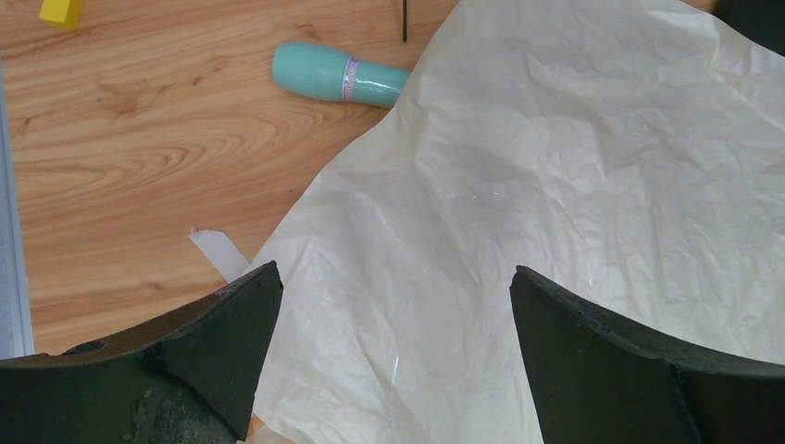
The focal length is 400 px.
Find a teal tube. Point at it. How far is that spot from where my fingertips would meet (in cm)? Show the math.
Where the fingertips would meet: pixel (396, 271), depth: about 14.9 cm
Teal tube: pixel (317, 71), depth: about 32.9 cm
Forward = object depth - fingertip depth = 32.9 - 14.9 = 18.0 cm
Right of the fingertips: about -6.6 cm
Down from the fingertips: about -14.4 cm
Distance = sqrt(forward^2 + right^2 + down^2) = sqrt(18.0^2 + (-6.6)^2 + (-14.4)^2) = 24.0 cm
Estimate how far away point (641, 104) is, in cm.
36.1
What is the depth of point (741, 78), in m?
0.353
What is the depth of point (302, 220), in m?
0.311
